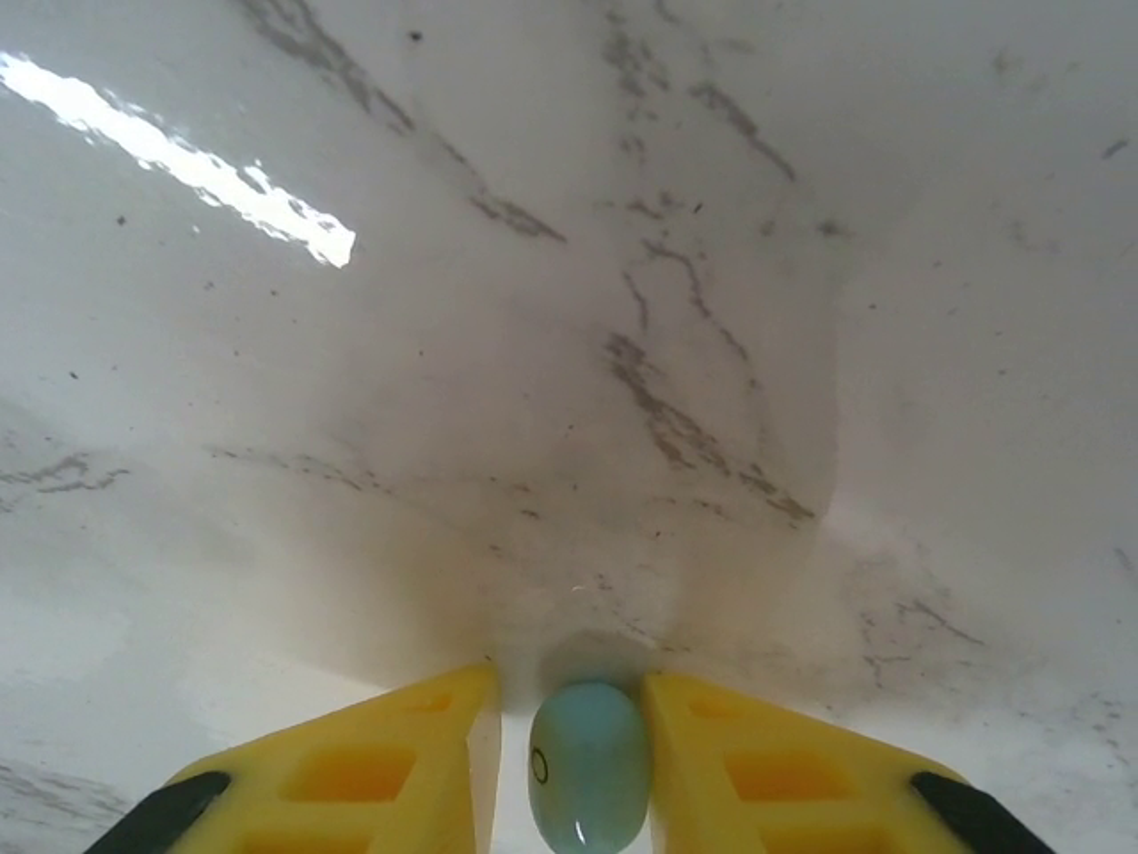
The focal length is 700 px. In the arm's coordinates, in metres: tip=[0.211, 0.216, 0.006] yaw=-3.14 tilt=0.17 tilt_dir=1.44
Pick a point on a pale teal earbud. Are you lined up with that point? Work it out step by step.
Pale teal earbud: pixel (589, 774)
Spot straight below the gripper: (572, 699)
Error right in the image ≈ 0.003 m
Error up in the image ≈ 0.003 m
Image right, in the arm's axes = (cos(yaw), sin(yaw)) = (cos(-3.14), sin(-3.14)) = (-1.000, -0.002)
Image up, in the arm's axes = (-sin(yaw), cos(yaw)) = (0.002, -1.000)
Move = error right × image right + error up × image up = 0.003 × (-1.000, -0.002) + 0.003 × (0.002, -1.000) = (-0.003, -0.003) m
Goal = tip + move = (0.211, 0.216) + (-0.003, -0.003) = (0.208, 0.213) m
Length of the move = √((-0.003)² + (-0.003)²) = 0.004 m
Lined up (within 0.02 m)? 0.004 < 0.02, so yes
